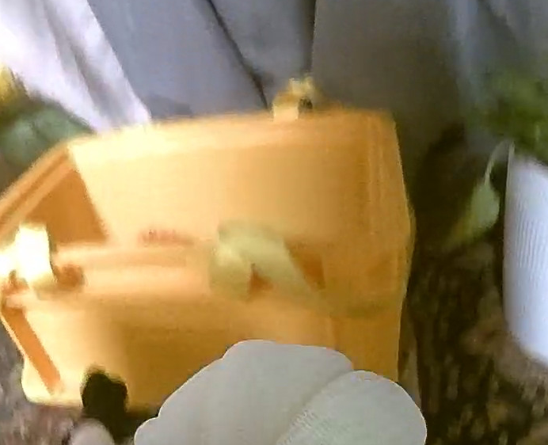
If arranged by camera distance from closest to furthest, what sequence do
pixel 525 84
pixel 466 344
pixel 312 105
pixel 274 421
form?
pixel 274 421 → pixel 525 84 → pixel 466 344 → pixel 312 105

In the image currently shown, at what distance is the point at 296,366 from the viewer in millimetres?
103

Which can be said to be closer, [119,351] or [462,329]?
[119,351]

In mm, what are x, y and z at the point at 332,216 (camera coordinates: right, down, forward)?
(49, -6, 412)

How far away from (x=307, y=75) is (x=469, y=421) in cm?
30.6

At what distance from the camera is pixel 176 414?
107 millimetres

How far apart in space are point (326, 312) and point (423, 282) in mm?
195

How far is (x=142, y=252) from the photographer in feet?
0.801

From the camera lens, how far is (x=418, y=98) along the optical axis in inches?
14.77

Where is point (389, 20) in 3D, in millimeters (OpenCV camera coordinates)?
(82, -153, 333)

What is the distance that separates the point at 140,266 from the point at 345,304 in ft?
0.358

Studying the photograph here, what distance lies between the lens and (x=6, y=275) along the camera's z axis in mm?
257

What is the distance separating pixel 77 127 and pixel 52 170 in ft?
0.209

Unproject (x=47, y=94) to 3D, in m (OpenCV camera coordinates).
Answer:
(-0.220, -0.138, 0.438)

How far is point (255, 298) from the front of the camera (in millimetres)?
253

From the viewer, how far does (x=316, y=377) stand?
100 millimetres

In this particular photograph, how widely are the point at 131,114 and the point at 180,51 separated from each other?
135 mm

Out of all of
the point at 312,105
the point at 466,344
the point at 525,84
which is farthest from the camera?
the point at 312,105

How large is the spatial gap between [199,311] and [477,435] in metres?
0.196

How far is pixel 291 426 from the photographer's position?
0.092 m

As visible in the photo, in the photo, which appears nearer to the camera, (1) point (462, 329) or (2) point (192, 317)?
(2) point (192, 317)

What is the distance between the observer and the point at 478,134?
1.451 ft
